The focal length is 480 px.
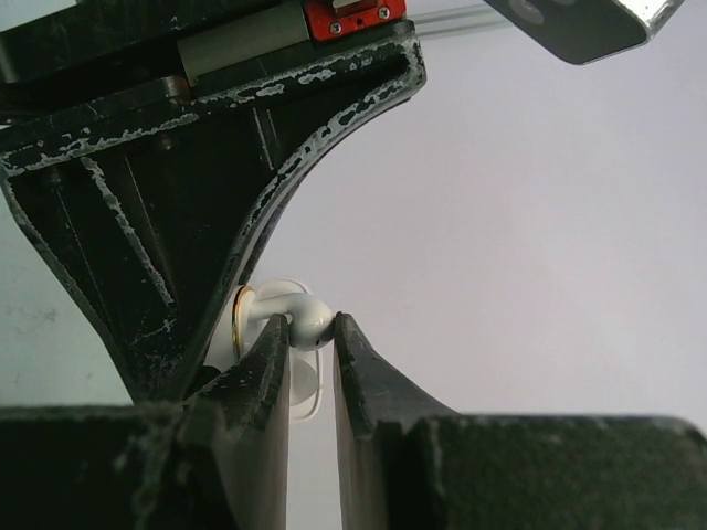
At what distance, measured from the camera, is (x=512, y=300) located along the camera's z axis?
2.393 ft

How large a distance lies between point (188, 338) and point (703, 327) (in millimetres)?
752

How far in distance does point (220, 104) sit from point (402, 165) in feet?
2.430

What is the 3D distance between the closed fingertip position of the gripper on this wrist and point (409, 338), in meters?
0.613

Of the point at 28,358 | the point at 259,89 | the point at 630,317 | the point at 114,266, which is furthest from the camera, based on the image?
the point at 630,317

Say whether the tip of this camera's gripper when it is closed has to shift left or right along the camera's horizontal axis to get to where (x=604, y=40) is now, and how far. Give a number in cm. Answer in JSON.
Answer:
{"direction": "right", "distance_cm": 6.9}

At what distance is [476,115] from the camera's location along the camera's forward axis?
811 millimetres

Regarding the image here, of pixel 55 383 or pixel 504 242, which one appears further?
pixel 504 242

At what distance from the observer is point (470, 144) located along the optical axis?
801 millimetres

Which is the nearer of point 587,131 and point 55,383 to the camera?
point 55,383

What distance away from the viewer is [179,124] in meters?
0.099

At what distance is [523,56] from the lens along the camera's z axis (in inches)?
32.25

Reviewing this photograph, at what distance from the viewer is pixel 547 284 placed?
2.377ft

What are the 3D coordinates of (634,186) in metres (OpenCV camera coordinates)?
(0.413, -0.117, 0.734)

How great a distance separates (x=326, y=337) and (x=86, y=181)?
0.078 meters

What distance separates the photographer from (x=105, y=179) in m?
0.110

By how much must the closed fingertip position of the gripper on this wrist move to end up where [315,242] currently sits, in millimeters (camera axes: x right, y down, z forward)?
(-53, -57, 668)

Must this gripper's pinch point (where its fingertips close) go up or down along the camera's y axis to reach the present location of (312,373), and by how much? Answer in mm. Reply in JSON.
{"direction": "down", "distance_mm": 18}

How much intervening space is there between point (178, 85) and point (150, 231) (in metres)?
0.038

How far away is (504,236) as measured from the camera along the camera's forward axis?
753mm

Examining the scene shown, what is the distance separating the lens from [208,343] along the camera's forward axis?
0.132m

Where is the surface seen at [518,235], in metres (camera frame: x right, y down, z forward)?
(0.250, -0.045, 0.750)

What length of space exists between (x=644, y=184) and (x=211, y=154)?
778 millimetres

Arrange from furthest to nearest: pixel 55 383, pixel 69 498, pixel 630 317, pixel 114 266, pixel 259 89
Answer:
pixel 630 317, pixel 55 383, pixel 114 266, pixel 259 89, pixel 69 498

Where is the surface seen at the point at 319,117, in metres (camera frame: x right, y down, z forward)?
(-0.008, -0.032, 0.103)

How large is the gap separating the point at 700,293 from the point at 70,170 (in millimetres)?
791

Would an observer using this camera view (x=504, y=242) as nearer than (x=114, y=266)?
No
